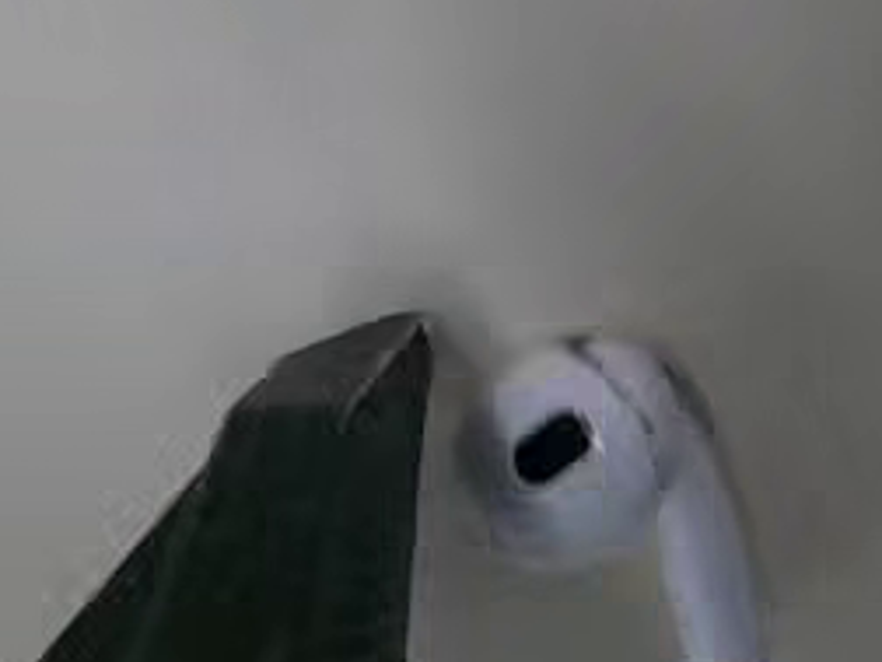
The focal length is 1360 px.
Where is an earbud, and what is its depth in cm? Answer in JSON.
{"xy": [589, 453], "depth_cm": 10.2}
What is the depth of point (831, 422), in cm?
10.5
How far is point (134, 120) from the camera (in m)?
0.097
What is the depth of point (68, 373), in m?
0.101
